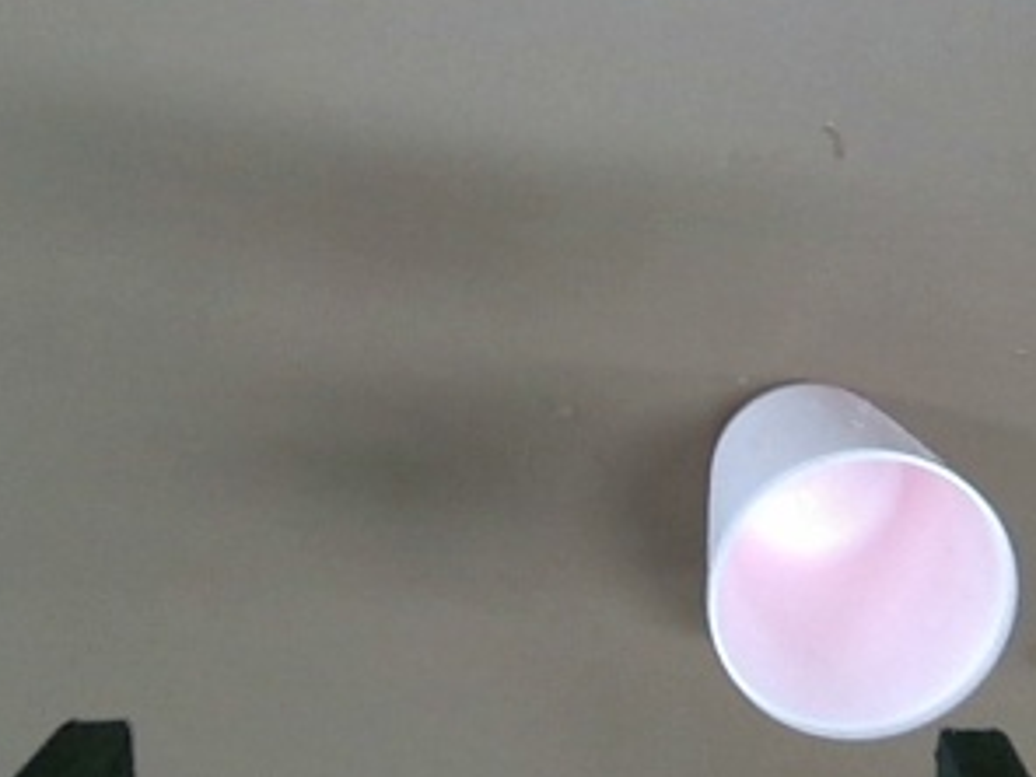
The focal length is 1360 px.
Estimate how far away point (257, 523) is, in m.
0.398
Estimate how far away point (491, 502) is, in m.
0.402
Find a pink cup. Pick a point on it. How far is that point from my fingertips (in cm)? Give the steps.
Where the fingertips would meet: at (541, 759), depth: about 16.4 cm
Pink cup: at (862, 565), depth: about 39.6 cm
Ahead = object depth - fingertip depth = 39.6 - 16.4 = 23.2 cm
Right of the fingertips: about 7.9 cm
Down from the fingertips: about 3.1 cm
Straight-line distance = sqrt(ahead^2 + right^2 + down^2) = sqrt(23.2^2 + 7.9^2 + 3.1^2) = 24.7 cm
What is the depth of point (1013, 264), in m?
0.398
